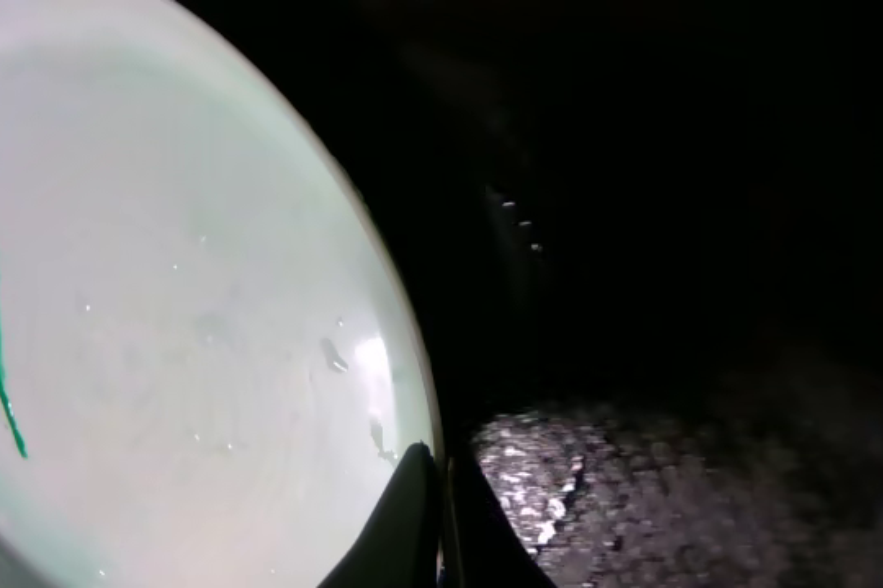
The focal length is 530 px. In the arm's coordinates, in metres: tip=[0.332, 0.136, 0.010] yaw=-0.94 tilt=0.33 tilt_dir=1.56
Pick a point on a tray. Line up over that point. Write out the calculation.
Tray: at (156, 294)
Going straight down, the gripper lands at: (452, 437)
Error right in the image ≈ -0.069 m
Error up in the image ≈ 0.027 m
Image right, in the arm's axes = (cos(yaw), sin(yaw)) = (cos(-0.94), sin(-0.94)) = (0.590, -0.808)
Image up, in the arm's axes = (-sin(yaw), cos(yaw)) = (0.808, 0.590)
Move = error right × image right + error up × image up = -0.069 × (0.590, -0.808) + 0.027 × (0.808, 0.590) = (-0.019, 0.072) m
Target = tip + move = (0.332, 0.136) + (-0.019, 0.072) = (0.313, 0.208) m
Length of the move = √((-0.019)² + 0.072²) = 0.074 m
Already lined up (within 0.02 m)? 0.074 ≥ 0.02, so no
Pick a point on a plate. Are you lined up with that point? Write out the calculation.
Plate: at (156, 327)
Going straight down, the gripper lands at: (452, 437)
Error right in the image ≈ -0.070 m
Error up in the image ≈ 0.019 m
Image right, in the arm's axes = (cos(yaw), sin(yaw)) = (cos(-0.94), sin(-0.94)) = (0.590, -0.808)
Image up, in the arm's axes = (-sin(yaw), cos(yaw)) = (0.808, 0.590)
Move = error right × image right + error up × image up = -0.070 × (0.590, -0.808) + 0.019 × (0.808, 0.590) = (-0.026, 0.068) m
Target = tip + move = (0.332, 0.136) + (-0.026, 0.068) = (0.306, 0.204) m
Length of the move = √((-0.026)² + 0.068²) = 0.073 m
Lined up (within 0.02 m)? 0.073 ≥ 0.02, so no
